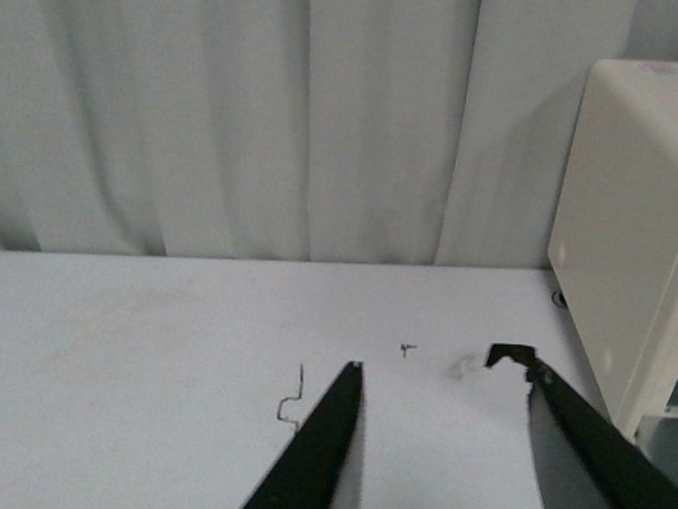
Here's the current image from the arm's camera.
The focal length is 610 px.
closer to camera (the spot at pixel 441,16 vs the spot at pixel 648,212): the spot at pixel 648,212
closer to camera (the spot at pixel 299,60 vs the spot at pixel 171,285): the spot at pixel 299,60
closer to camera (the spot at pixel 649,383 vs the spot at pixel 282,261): the spot at pixel 649,383
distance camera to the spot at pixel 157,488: 0.379 metres
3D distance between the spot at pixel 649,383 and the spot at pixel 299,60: 0.312 metres
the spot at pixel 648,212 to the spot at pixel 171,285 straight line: 0.385 metres
